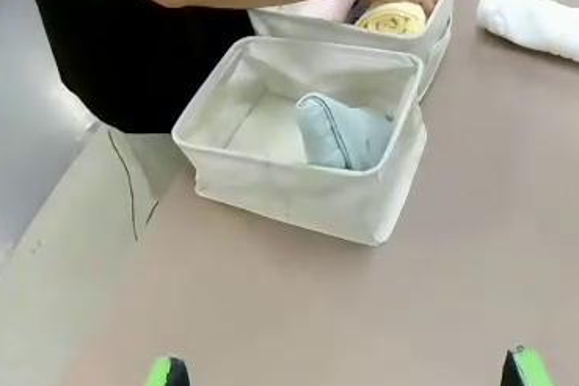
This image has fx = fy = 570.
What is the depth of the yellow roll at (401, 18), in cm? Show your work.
Actual size ≈ 9.7 cm
Edges: (361, 18), (426, 18)
Size in pixels = 426 − 361 = 65 px
Distance = focal length × actual size / size in pixels = 570 × 9.7 / 65 = 85.1 cm
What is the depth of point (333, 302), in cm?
67.5
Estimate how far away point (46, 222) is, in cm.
191.6
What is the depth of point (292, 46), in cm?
77.4
